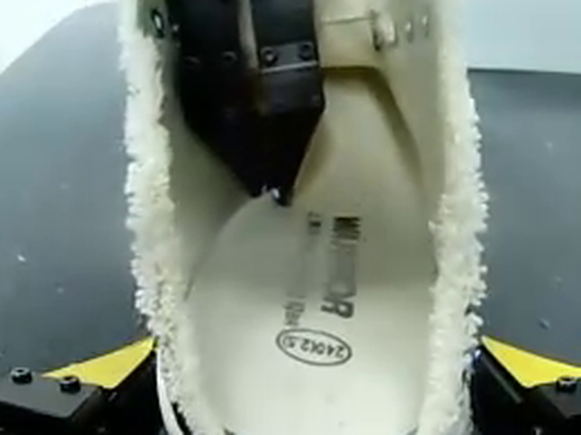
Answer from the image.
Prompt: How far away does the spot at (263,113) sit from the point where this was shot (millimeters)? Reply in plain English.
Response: Seen from the camera, the spot at (263,113) lies at a depth of 151 mm.

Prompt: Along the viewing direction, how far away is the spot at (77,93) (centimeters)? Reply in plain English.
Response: The distance from the camera to the spot at (77,93) is 30.9 cm.

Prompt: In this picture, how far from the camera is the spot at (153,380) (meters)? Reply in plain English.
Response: Looking through the camera, the spot at (153,380) is about 0.101 m away.

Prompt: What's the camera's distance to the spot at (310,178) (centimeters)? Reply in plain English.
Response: The spot at (310,178) is at a depth of 16.0 cm.

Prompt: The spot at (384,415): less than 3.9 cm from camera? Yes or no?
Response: no

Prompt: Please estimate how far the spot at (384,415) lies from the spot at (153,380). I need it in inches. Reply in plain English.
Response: The Euclidean distance from the spot at (384,415) to the spot at (153,380) measures 2.0 in.

